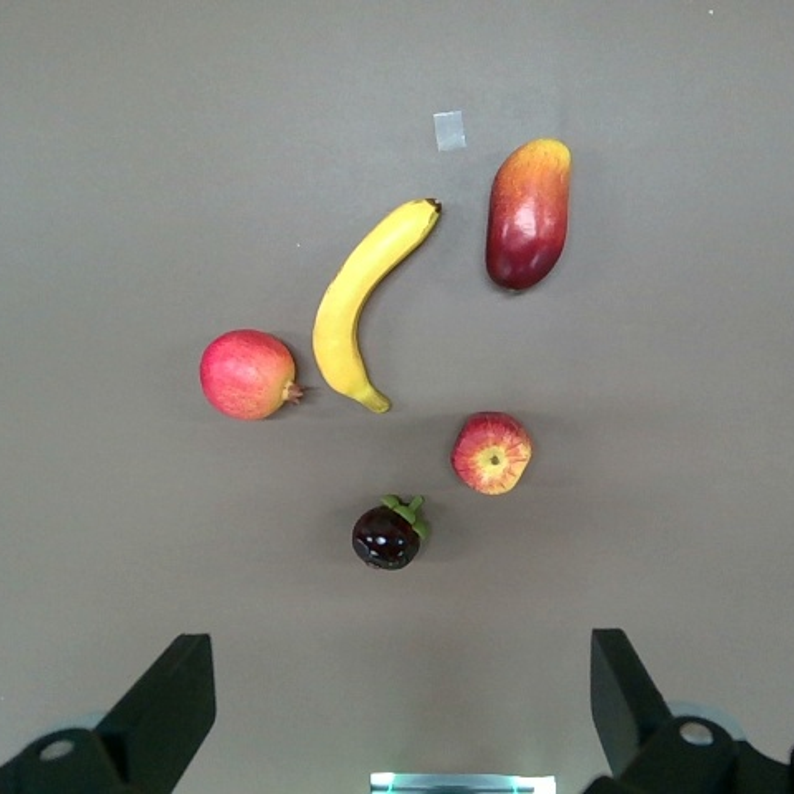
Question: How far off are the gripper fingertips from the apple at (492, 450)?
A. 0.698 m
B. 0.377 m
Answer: B. 0.377 m

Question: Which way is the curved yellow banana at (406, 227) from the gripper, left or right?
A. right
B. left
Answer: B. left

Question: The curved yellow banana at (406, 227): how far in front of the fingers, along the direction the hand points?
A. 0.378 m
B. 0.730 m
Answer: A. 0.378 m

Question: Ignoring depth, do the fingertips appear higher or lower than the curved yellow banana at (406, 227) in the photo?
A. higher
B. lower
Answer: B. lower

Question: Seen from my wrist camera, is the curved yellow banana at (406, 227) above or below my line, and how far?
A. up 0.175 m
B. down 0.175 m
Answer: A. up 0.175 m

